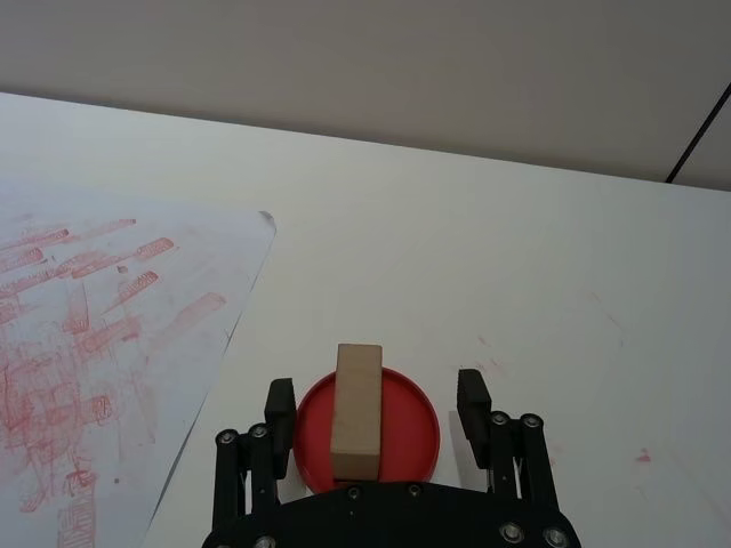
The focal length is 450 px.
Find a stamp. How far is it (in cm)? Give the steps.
Location: (358, 399)
Opposite edges: (333, 411), (380, 412)
Size in pixels = √((380 − 333)² + (412 − 411)²) = 47 px
True size ≈ 1.8 cm
Distance from the camera = focal length × true size / size in pixels = 450 × 1.8 / 47 = 17.2 cm
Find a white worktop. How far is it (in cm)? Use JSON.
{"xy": [547, 263], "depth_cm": 27.4}
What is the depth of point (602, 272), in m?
0.274
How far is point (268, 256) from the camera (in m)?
0.264
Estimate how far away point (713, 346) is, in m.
0.255
